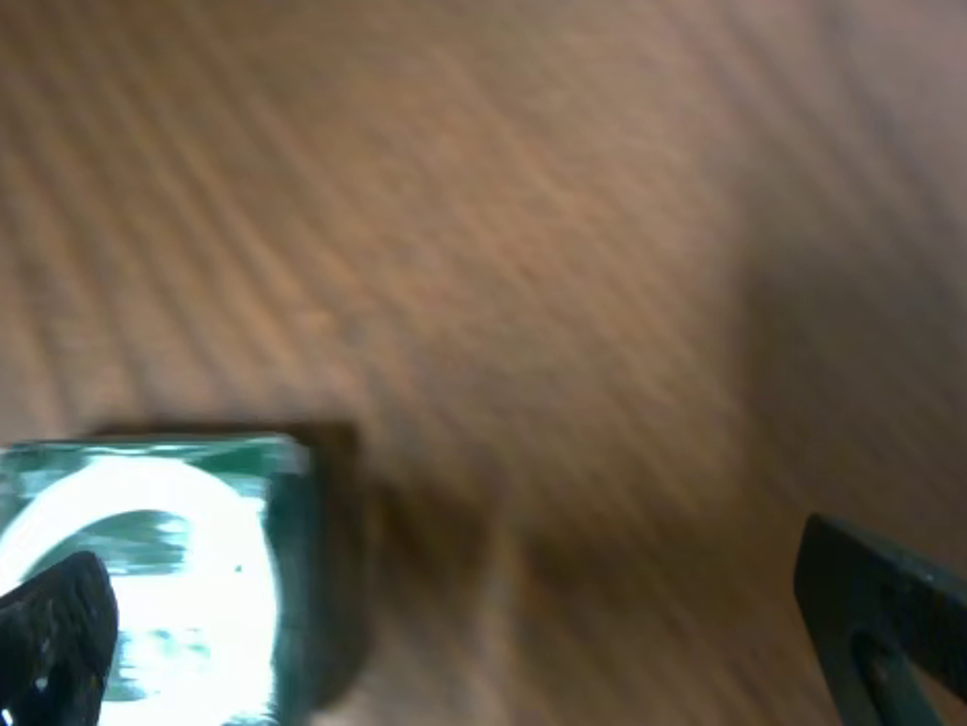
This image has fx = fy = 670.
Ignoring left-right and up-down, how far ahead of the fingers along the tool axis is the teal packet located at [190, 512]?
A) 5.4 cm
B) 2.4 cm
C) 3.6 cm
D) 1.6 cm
C)

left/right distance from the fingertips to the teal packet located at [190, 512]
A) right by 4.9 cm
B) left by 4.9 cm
B)

